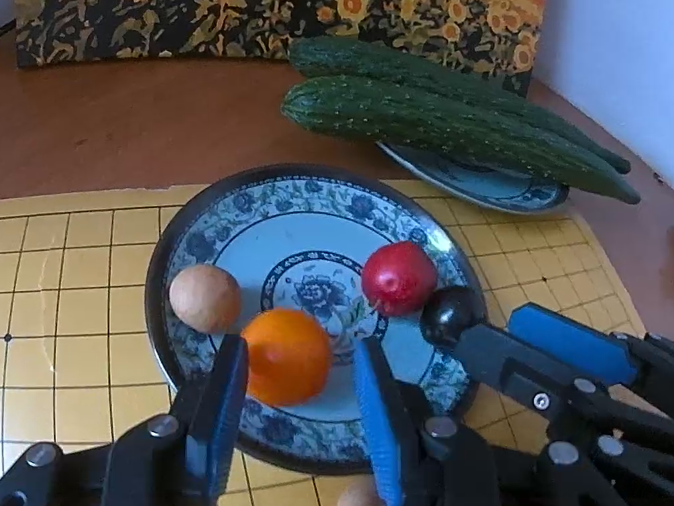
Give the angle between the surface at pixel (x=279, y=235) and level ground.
1°
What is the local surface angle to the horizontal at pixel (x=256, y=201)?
26°
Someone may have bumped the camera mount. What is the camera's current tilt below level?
51°
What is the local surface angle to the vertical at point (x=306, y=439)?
64°
